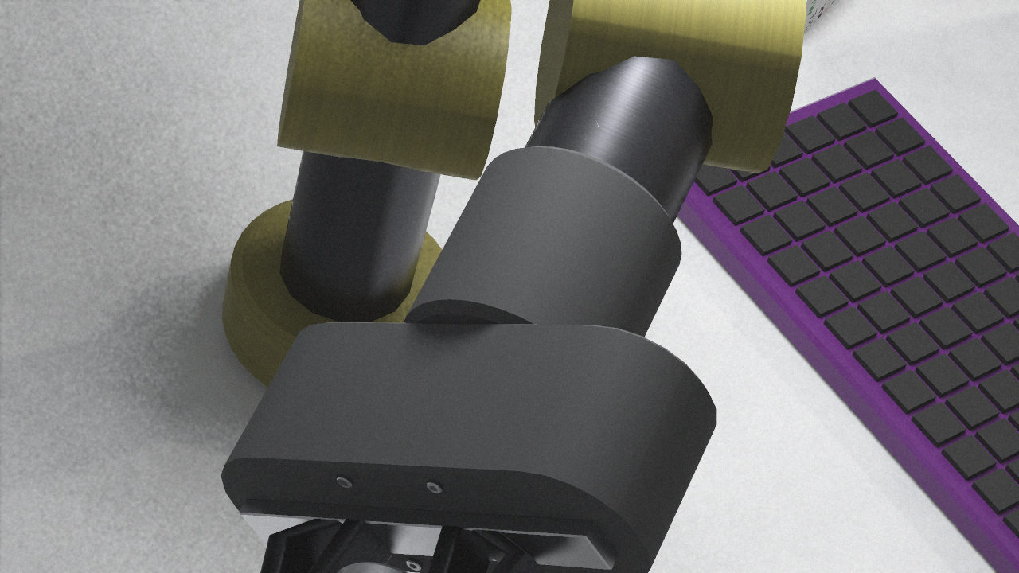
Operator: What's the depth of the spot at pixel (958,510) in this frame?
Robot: around 1168 millimetres
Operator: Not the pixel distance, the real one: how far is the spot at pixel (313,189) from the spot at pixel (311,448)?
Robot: around 249 millimetres
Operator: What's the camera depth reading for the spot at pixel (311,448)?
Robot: around 860 millimetres
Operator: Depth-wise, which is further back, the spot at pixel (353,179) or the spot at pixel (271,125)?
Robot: the spot at pixel (271,125)
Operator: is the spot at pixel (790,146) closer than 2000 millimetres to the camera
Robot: yes
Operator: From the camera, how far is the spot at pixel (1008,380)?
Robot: around 1210 millimetres
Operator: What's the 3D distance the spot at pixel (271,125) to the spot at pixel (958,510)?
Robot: around 332 millimetres
